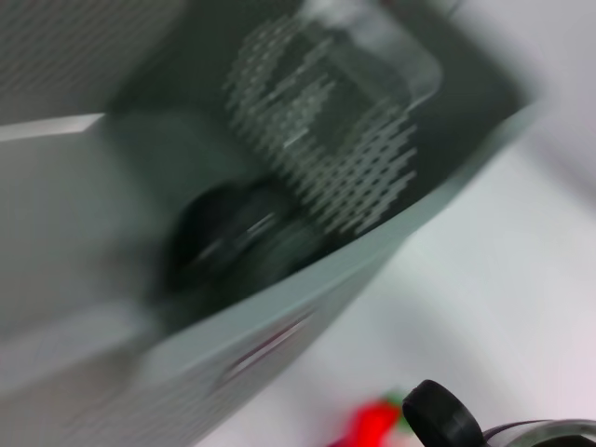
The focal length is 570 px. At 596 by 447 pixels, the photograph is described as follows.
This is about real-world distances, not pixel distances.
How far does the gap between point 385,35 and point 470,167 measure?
14.6 centimetres

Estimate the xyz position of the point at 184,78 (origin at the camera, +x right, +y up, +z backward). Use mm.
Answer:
(-85, 118, -450)

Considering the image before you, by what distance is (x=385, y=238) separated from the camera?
0.719 ft

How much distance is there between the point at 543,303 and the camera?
51.6cm

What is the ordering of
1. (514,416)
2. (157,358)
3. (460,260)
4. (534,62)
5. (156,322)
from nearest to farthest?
1. (157,358)
2. (156,322)
3. (514,416)
4. (460,260)
5. (534,62)

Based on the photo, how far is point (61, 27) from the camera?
0.352m

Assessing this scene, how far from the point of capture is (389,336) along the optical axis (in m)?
0.412

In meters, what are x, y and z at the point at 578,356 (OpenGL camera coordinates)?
(0.245, -0.110, -0.490)

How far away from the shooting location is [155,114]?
0.453m

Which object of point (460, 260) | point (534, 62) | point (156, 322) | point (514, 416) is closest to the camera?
point (156, 322)

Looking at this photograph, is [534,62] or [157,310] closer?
[157,310]

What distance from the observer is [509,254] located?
54.3 cm

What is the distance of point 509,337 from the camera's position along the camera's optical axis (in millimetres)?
467

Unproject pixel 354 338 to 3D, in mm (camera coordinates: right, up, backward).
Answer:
(43, -78, -397)

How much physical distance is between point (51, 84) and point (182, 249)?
0.458 feet

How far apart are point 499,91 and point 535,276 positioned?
26.3 cm

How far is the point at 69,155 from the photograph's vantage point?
393 mm

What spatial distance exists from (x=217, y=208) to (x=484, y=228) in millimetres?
297

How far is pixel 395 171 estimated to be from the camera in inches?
15.62

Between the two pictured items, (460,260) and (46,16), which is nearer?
(46,16)

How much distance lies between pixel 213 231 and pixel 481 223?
0.997ft

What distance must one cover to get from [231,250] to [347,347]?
0.347 feet

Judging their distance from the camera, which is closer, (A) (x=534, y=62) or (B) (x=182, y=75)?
(B) (x=182, y=75)
